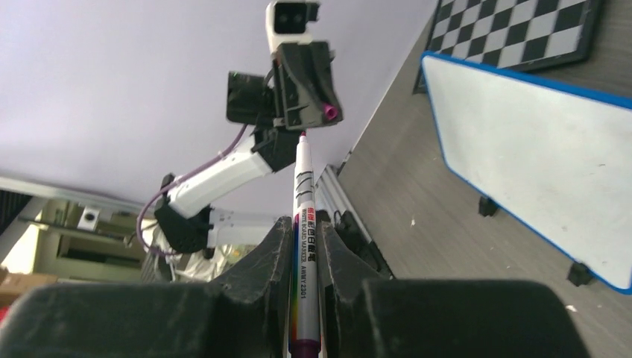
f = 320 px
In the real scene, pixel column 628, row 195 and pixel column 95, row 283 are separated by 349mm, point to point.
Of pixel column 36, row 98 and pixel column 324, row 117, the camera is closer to pixel column 324, row 117.
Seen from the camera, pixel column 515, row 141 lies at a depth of 348mm.
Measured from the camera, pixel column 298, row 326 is 97mm away.
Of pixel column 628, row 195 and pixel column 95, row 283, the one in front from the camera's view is pixel column 95, row 283.
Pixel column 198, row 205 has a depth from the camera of 551mm.
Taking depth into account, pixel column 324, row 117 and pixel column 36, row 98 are 740mm apart.
